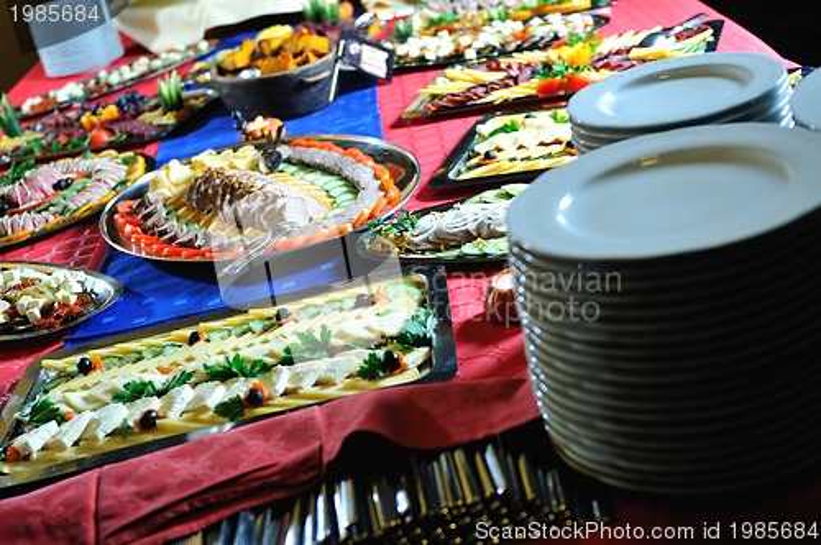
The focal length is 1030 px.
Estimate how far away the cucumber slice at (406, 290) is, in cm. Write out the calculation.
Opposite edges: (383, 290), (424, 296)
Real span ≈ 6.0 cm
Span in the image = sqrt((424 - 383)^2 + (296 - 290)^2) = 41 px
Distance from the camera = focal length * real span / span in the image = 1030 * 6.0 / 41 = 150.7 cm
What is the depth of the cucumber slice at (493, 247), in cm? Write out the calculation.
Opposite edges: (481, 247), (507, 247)
Real span ≈ 4.0 cm
Span in the image = 507 - 481 = 26 px
Distance from the camera = focal length * real span / span in the image = 1030 * 4.0 / 26 = 158.5 cm
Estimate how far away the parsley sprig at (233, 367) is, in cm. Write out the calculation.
Opposite edges: (203, 370), (268, 362)
Real span ≈ 8.7 cm
Span in the image = sqrt((268 - 203)^2 + (370 - 362)^2) = 65 px
Distance from the camera = focal length * real span / span in the image = 1030 * 8.7 / 65 = 137.9 cm
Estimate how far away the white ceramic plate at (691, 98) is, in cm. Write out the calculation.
Opposite edges: (567, 110), (787, 74)
Real span ≈ 28.6 cm
Span in the image = sqrt((787 - 567)^2 + (110 - 74)^2) = 223 px
Distance from the camera = focal length * real span / span in the image = 1030 * 28.6 / 223 = 132.1 cm
